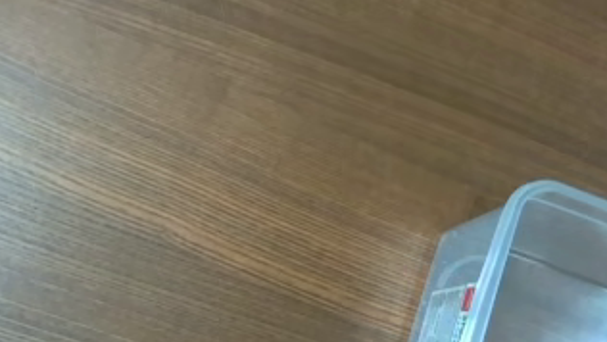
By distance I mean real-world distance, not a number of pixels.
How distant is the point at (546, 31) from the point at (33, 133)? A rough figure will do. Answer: Roughly 325 mm in a straight line.
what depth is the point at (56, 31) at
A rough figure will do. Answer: Estimated at 355 mm.
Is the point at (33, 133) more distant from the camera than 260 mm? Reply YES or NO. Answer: YES
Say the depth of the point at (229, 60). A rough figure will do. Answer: Somewhere near 373 mm.
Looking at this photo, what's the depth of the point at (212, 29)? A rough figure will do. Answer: Depth: 375 mm.
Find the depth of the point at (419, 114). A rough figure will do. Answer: Depth: 392 mm.
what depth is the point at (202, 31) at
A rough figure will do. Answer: 374 mm or so.
